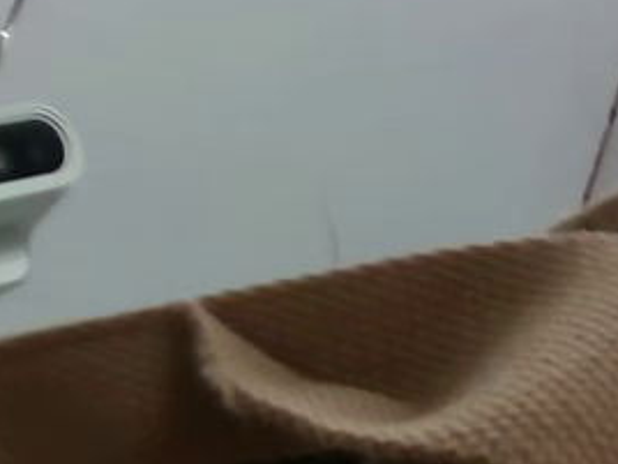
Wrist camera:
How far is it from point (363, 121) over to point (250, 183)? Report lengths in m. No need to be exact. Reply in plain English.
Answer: Roughly 0.08 metres.
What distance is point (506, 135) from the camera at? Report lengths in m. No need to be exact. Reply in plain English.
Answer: 0.90 metres from the camera.
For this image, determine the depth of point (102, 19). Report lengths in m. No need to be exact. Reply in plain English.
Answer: Looks like 0.80 metres.
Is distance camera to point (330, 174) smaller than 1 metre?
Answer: yes
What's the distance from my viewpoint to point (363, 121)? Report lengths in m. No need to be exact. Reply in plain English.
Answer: 0.86 metres.
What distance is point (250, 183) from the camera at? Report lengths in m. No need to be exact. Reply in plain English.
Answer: The depth is 0.84 metres.
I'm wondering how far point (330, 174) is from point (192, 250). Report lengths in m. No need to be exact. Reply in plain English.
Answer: About 0.10 metres, straight-line.
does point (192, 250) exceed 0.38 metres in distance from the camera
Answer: yes
